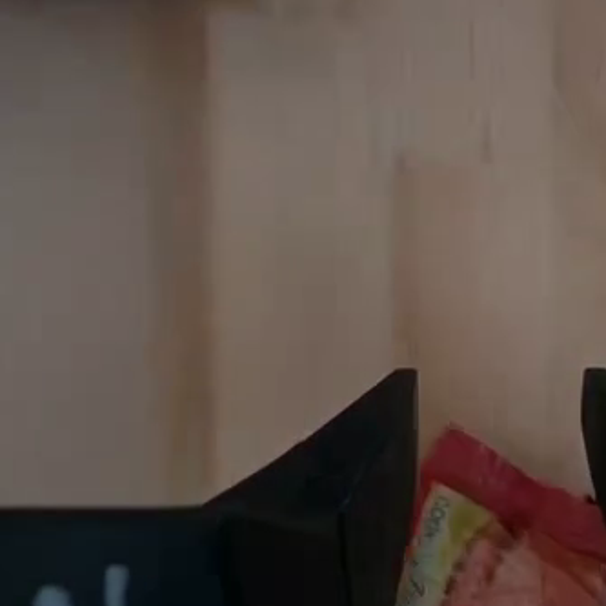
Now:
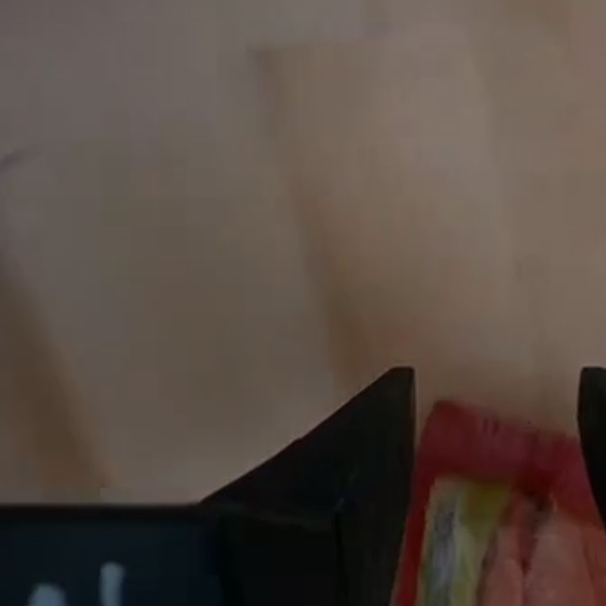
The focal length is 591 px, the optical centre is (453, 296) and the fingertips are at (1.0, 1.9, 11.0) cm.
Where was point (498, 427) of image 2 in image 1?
[495, 457]
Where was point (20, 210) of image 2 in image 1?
[226, 243]
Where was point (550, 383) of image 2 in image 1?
[559, 449]
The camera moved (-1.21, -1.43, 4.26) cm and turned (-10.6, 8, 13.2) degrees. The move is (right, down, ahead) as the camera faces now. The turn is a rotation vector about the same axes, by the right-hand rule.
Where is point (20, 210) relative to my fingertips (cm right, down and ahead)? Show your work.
Same point in image 1: (226, 243)
Lens distortion: small
With the camera's turn undone = (226, 243) rotated by (10.6, -8, -13.2) degrees = (98, 192)
Parallax in x = 98 − 20 = 78 px
Pixels from centre = 98 − 453 = -355 px
Depth = (focal length × move right − pixels from centre × move ahead) / parallax = (591 × (-1.21) − (-355) × 4.26) / 78 = (-715.11 − (-1512.3)) / 78 = 797.19 / 78 = 10.2 cm
Right of the camera = (x − centre x) × depth / focal length = (20 − 453) × 10.2 / 591 = -7.5 cm
Down from the camera = (y − centre y) × depth / focal length = (210 − 296) × 10.2 / 591 = -1.5 cm
Offset = (right, down, depth) − fingertips = (-7.5, -1.5, 10.2) − (1.0, 1.9, 11.0) = (-8.5, -3.4, -0.8) cm
Between the fingers? no
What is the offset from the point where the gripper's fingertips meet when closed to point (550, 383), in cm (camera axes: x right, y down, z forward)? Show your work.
Same point in image 1: (559, 449)
Lens distortion: small
With the camera's turn undone = (559, 449) rotated by (10.6, -8, -13.2) degrees = (493, 318)
Parallax in y = 318 − 383 = -65 px
Pixels from centre = 318 − 296 = 22 px
Depth = (focal length × move down − pixels from centre × move ahead) / parallax = (591 × (-1.43) − 22 × 4.26) / (-65) = (-845.13 − 93.72) / (-65) = -938.85 / (-65) = 14.4 cm
Right of the camera = (x − centre x) × depth / focal length = (550 − 453) × 14.4 / 591 = 2.4 cm
Down from the camera = (y − centre y) × depth / focal length = (383 − 296) × 14.4 / 591 = 2.1 cm
Offset = (right, down, depth) − fingertips = (2.4, 2.1, 14.4) − (1.0, 1.9, 11.0) = (1.4, 0.2, 3.4) cm
Between the fingers? no
